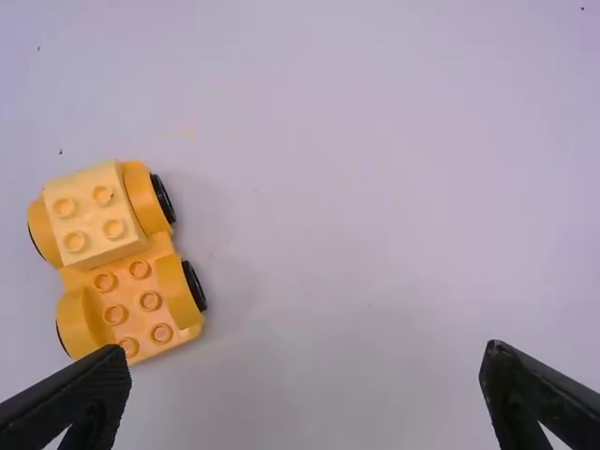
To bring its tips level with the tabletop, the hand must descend 4 in.
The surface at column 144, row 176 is 1 in above the tabletop.
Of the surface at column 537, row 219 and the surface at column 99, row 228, the surface at column 99, row 228 is higher.
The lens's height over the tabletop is 8 in.
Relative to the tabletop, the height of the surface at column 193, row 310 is 1 in.
